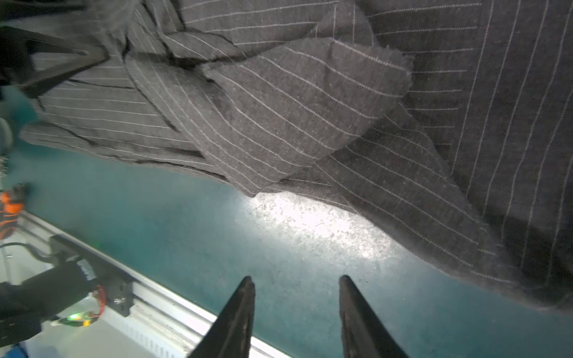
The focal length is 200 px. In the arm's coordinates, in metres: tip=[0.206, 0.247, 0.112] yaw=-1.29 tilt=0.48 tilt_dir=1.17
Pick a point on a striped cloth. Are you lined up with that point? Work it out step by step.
Striped cloth: at (452, 107)
Going straight down, the gripper lands at: (327, 214)
Offset right in the image: about 0.084 m
Offset up in the image: about 0.085 m
Image right, in the arm's axes = (cos(yaw), sin(yaw)) = (cos(-1.29), sin(-1.29)) = (0.277, -0.961)
Image up, in the arm's axes = (-sin(yaw), cos(yaw)) = (0.961, 0.277)
Move = offset right * image right + offset up * image up = 0.084 * (0.277, -0.961) + 0.085 * (0.961, 0.277) = (0.105, -0.057) m
Goal = tip + move = (0.206, 0.247) + (0.105, -0.057) = (0.311, 0.190) m
Length of the move = sqrt(0.105^2 + (-0.057)^2) = 0.119 m
Lined up (within 0.02 m)? 0.119 >= 0.02, so no
